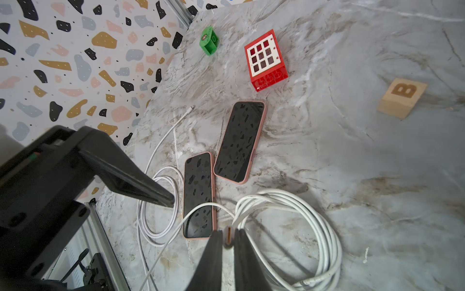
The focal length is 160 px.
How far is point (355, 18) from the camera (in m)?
0.275
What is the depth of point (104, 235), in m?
0.452
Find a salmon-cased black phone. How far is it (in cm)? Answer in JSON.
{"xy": [199, 226], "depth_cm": 29.3}
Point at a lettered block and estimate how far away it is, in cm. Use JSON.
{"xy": [401, 97], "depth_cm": 18.8}
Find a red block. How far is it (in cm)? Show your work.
Location: (265, 62)
Edges: (256, 39), (272, 84)
Apparent size = √((272 − 256)² + (84 − 39)²) = 48 px
Physical size ≈ 9.6 cm
Distance from the camera = focal length × physical size / apparent size = 160 × 9.6 / 48 = 32.0 cm
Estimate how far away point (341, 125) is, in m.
0.237
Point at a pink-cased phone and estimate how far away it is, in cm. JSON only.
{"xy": [265, 108], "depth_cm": 29.9}
